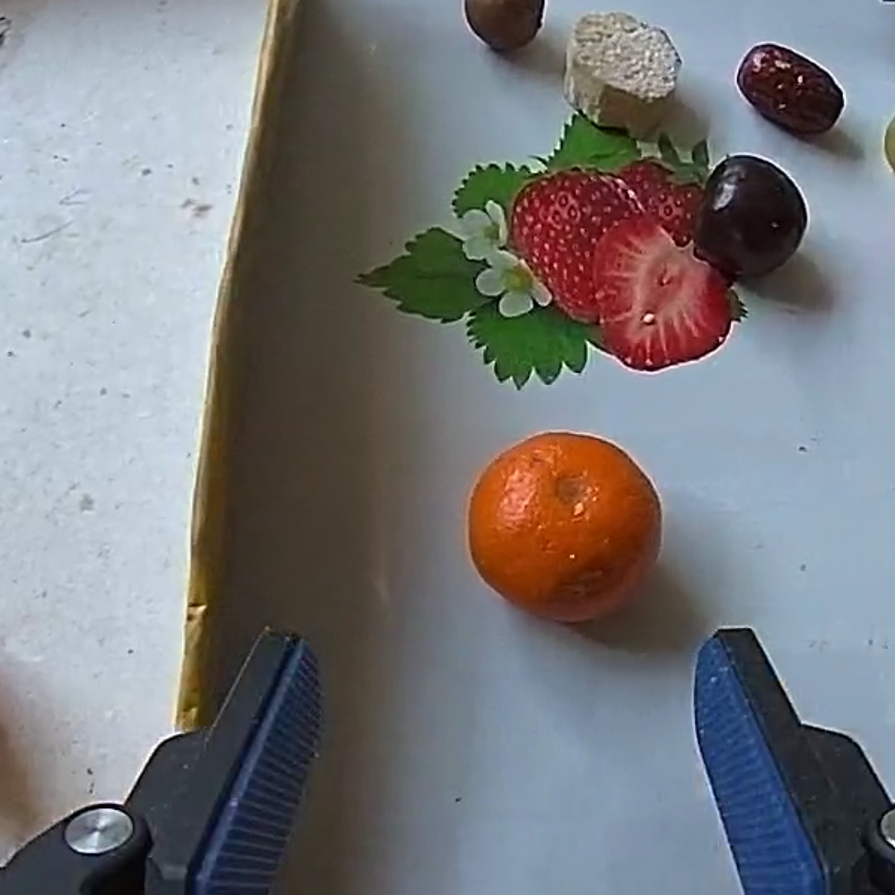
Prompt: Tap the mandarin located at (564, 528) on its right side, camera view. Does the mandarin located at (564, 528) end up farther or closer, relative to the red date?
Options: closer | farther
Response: farther

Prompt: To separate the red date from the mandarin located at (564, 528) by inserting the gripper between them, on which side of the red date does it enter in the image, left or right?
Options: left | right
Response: left

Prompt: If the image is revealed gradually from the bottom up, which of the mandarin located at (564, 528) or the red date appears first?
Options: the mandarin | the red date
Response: the mandarin

